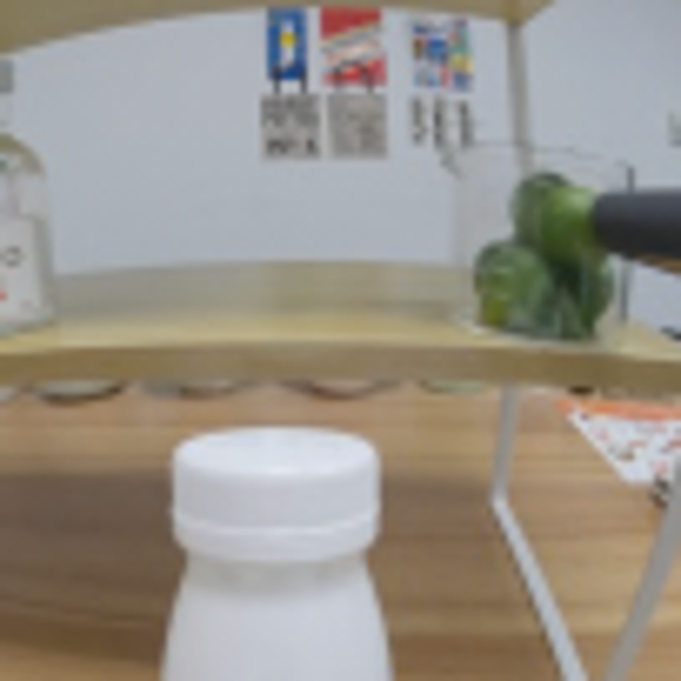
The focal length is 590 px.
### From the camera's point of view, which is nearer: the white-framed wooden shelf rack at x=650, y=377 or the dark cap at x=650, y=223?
dark cap

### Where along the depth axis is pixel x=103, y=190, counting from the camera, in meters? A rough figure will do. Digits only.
1.92

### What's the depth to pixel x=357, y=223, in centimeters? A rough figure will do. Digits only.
198

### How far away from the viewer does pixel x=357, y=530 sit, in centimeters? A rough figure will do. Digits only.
9

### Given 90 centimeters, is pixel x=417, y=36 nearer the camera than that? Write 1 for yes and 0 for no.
0

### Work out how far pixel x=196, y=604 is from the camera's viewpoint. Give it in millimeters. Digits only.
88

